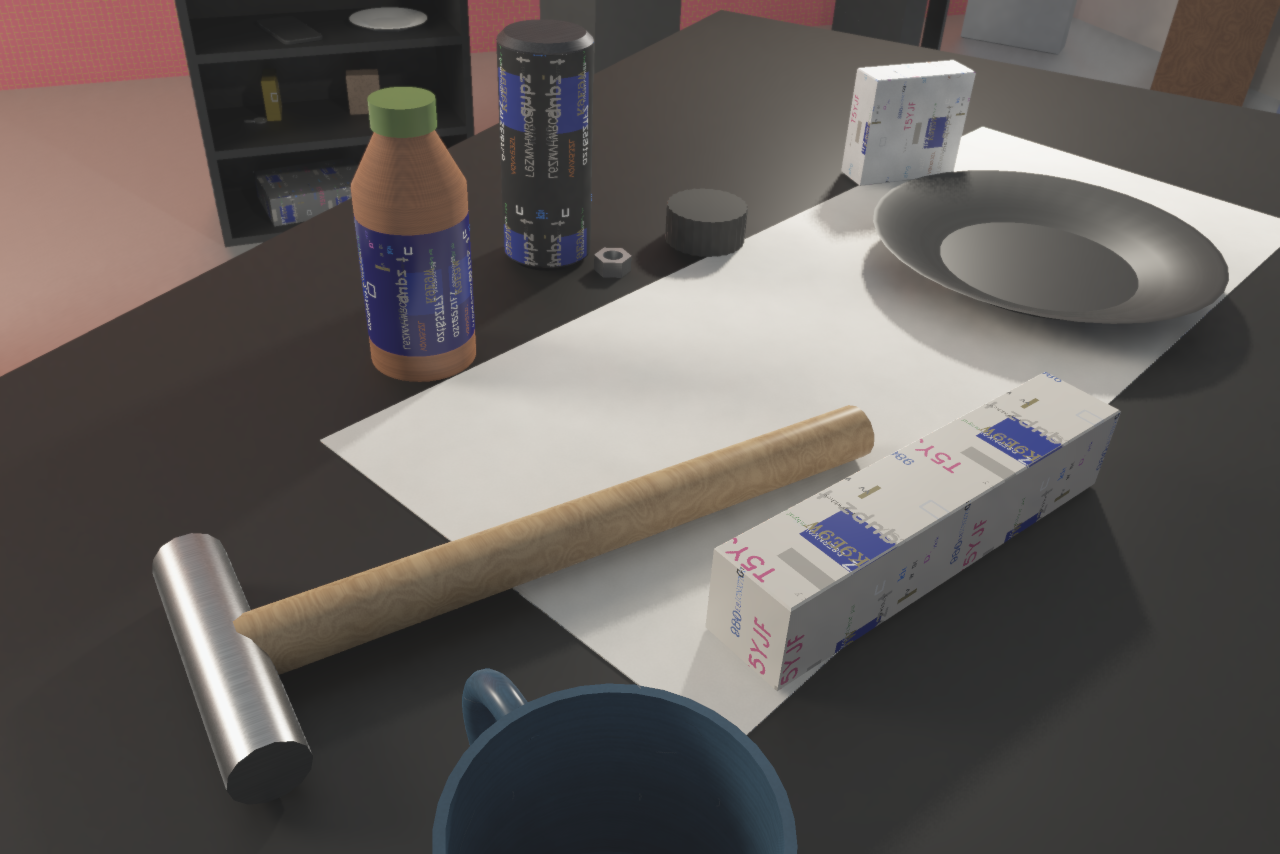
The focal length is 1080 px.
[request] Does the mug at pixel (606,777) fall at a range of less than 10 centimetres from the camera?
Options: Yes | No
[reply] No
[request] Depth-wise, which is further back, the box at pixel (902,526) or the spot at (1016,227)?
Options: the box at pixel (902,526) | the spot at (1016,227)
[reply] the spot at (1016,227)
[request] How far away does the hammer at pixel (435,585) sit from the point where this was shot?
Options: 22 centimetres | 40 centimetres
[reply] 40 centimetres
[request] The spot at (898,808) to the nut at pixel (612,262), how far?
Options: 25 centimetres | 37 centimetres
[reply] 37 centimetres
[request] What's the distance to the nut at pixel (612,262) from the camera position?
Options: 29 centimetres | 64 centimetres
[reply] 64 centimetres
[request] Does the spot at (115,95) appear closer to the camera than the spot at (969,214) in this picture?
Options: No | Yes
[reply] No
